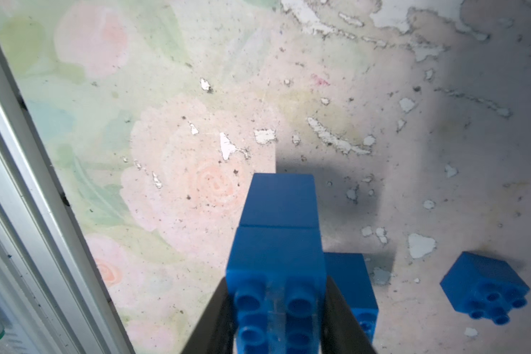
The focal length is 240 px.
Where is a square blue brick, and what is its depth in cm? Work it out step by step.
Location: (265, 202)
Edge pixels: (246, 198), (316, 202)
Size in the image = √((316 - 246)² + (202 - 198)²) = 70 px
Physical size ≈ 3.2 cm
Depth = focal length × physical size / size in the image = 240 × 3.2 / 70 = 11.0 cm
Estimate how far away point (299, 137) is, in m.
0.137
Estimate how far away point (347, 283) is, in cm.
14.9
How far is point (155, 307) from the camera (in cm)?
20.9
